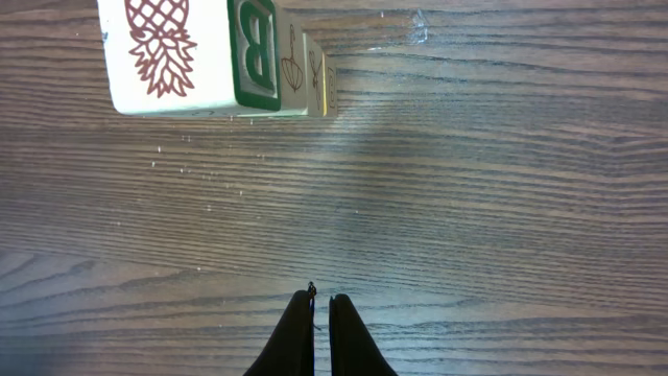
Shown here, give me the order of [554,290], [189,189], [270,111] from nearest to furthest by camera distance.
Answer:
[270,111]
[554,290]
[189,189]

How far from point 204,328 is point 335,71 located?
0.615 ft

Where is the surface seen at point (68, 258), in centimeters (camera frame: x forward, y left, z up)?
(24.2, 18.9, -5.2)

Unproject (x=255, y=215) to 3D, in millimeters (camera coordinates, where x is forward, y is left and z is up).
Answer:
(207, 46, -18)

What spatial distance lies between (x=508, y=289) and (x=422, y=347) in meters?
0.060

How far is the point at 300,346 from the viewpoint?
0.066 metres

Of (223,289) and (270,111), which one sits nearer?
(270,111)

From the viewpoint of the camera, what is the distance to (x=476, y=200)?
0.592 feet

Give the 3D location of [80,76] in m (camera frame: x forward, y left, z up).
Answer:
(0.215, 0.160, 0.070)

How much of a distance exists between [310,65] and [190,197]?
127 millimetres

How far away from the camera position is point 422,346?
0.200 meters

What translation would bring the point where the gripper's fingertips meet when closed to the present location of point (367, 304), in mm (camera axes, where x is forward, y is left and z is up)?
(108, -22, -36)

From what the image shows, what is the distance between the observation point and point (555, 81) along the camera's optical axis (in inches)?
6.44

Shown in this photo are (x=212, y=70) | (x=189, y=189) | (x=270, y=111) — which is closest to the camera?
(x=212, y=70)

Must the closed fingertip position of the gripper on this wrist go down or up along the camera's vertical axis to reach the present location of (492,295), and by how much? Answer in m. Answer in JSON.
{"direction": "down", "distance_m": 0.025}

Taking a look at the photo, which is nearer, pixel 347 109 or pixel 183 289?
pixel 347 109

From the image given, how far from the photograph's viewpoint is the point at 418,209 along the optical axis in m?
0.187

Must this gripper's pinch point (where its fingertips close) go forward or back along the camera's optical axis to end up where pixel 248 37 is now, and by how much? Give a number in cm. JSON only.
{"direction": "back", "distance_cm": 1.8}

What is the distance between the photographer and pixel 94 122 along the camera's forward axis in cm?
21.9

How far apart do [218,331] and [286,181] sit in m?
0.116

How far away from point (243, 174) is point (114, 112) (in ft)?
0.313

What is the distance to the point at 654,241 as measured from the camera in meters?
0.167

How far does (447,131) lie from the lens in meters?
0.177

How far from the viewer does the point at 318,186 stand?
0.196 meters

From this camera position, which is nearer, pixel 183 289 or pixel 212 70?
pixel 212 70

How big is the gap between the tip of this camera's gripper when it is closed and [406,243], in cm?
10.6
